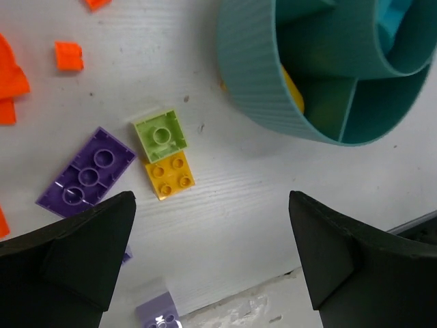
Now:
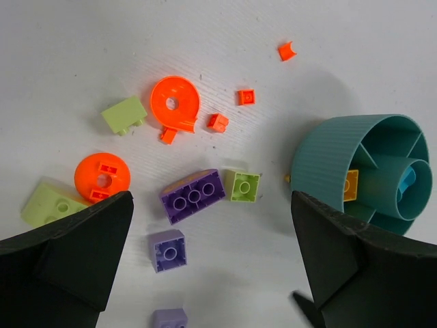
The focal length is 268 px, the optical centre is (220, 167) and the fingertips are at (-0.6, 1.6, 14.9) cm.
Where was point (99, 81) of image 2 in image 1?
out of view
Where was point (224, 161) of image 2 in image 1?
[120, 107]
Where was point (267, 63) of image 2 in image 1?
out of view
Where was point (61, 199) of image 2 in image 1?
out of view
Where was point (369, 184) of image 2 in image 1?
[330, 44]
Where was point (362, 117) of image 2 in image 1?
out of view
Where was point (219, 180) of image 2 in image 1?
[114, 139]
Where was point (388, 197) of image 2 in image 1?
[367, 51]
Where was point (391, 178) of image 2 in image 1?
[361, 11]
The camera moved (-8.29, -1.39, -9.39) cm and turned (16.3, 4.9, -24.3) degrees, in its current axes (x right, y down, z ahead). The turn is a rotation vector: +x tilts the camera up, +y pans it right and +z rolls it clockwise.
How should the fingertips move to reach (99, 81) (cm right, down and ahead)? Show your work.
In image 1: out of view, so can't triangulate
Depth by eye ≈ 23.0 cm
Right of the camera ≈ -10.5 cm
Down from the camera ≈ -7.5 cm
From the fingertips = (right, down, depth) − fingertips = (-10.5, -7.5, 23.0) − (-0.6, 1.6, 14.9) = (-9.9, -9.1, 8.1) cm
Is that point where the fingertips would close? no
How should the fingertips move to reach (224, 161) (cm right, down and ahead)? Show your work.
In image 1: (120, 107)
Lens distortion: small
Without the rotation = (120, 107) rotated by (-16.3, -4.9, 24.3) degrees = (116, 141)
Shift in x = 116 − 224 = -108 px
Pixels from centre = 116 − 220 = -104 px
Depth = (focal length × move right − pixels from centre × move ahead) ÷ shift = (268 × (-8.29) − (-104) × (-9.39)) ÷ (-108) = (-2221.72 − 976.56) ÷ (-108) = -3198.28 ÷ (-108) = 29.6 cm
Right of the camera = (x − centre x) × depth ÷ focal length = (224 − 220) × 29.6 ÷ 268 = 0.4 cm
Down from the camera = (y − centre y) × depth ÷ focal length = (161 − 167) × 29.6 ÷ 268 = -0.7 cm
From the fingertips = (right, down, depth) − fingertips = (0.4, -0.7, 29.6) − (-0.6, 1.6, 14.9) = (1.0, -2.3, 14.7) cm
Is that point where the fingertips would close? no
